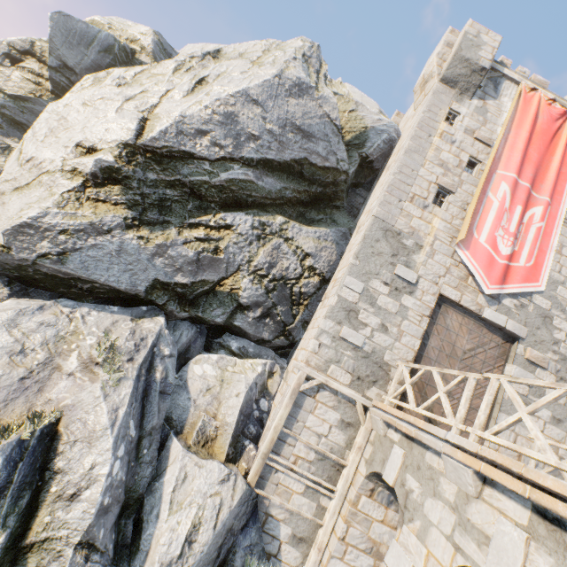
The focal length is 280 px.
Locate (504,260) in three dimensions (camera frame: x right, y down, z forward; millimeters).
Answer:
(7291, -774, 9352)

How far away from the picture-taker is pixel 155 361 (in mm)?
7414

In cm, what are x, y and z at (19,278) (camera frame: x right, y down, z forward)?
(-731, -13, 783)

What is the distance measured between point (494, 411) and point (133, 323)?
1097 cm

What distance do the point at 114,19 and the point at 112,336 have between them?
16.4 meters

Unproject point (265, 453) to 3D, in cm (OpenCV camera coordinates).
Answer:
(-47, 437, 730)

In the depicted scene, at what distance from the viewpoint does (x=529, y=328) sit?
9.24m

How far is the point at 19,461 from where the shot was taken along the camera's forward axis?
4.95m

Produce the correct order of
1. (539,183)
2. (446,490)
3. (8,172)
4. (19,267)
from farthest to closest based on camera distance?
(539,183)
(8,172)
(19,267)
(446,490)

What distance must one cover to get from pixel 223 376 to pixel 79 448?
12.4 feet

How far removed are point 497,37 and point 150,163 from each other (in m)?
14.0

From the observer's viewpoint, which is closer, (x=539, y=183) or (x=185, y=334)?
(x=185, y=334)

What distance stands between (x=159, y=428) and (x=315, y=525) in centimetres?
474

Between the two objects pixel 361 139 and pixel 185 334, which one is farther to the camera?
pixel 361 139

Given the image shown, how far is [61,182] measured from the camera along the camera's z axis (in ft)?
24.6

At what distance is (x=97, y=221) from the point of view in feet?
24.5

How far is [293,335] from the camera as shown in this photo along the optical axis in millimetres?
9969

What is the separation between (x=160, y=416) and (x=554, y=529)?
23.3 feet

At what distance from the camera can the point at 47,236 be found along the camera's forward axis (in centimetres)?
697

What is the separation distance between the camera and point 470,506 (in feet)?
14.1

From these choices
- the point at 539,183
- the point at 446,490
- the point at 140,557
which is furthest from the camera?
the point at 539,183

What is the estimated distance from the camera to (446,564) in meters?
4.20

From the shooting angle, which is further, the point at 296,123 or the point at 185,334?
the point at 296,123
